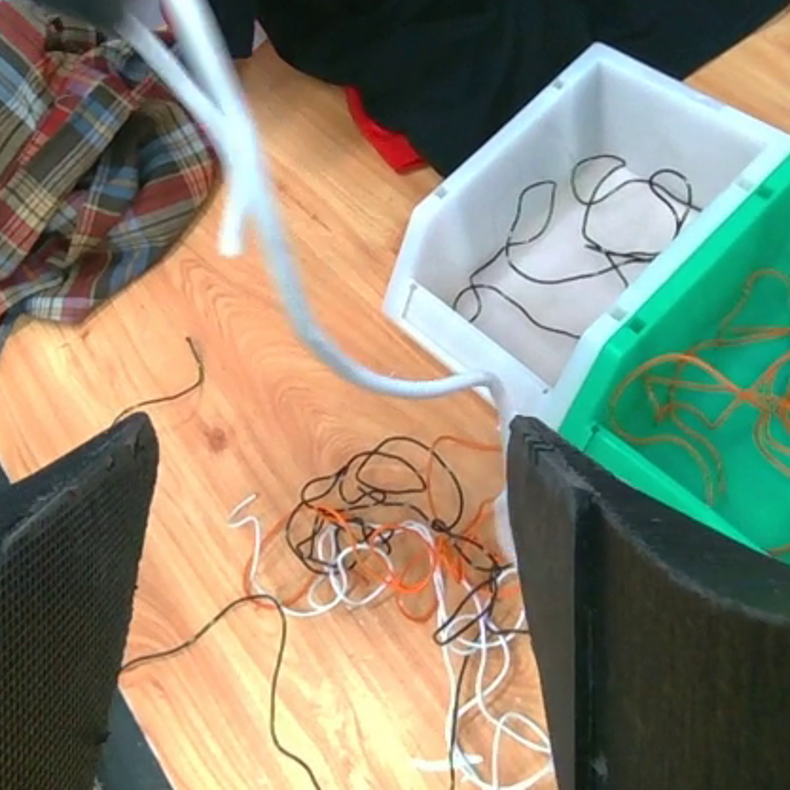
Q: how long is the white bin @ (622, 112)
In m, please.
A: 0.18 m
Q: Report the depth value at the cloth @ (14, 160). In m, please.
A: 0.50 m
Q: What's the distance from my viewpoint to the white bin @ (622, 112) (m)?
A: 0.44 m
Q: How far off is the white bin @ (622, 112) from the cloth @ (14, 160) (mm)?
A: 364 mm
